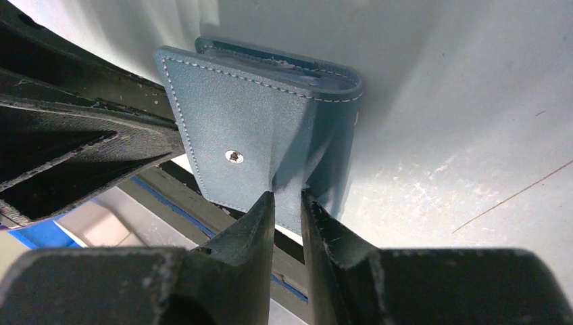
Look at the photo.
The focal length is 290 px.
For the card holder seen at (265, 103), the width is 8 cm.
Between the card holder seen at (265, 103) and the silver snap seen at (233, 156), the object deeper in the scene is the silver snap.
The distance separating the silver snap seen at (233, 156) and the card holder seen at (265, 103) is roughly 4 cm.
